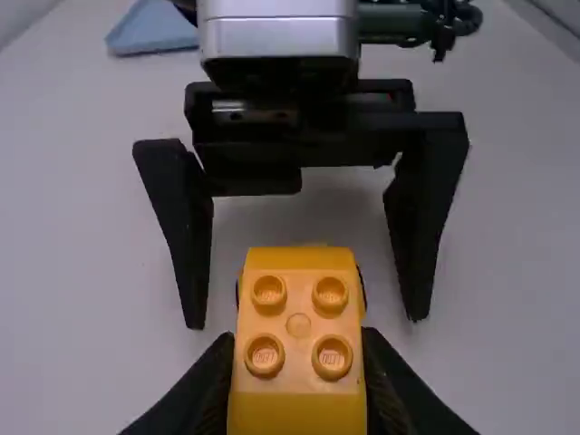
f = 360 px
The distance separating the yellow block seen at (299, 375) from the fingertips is 1.3 centimeters.
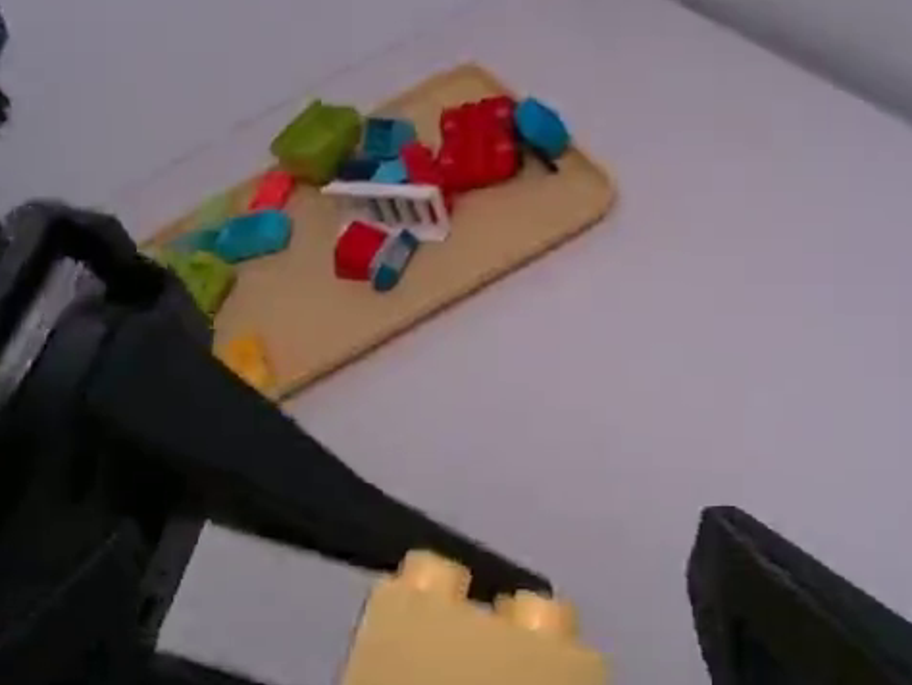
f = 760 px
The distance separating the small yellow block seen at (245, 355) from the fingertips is 43.1 centimeters.
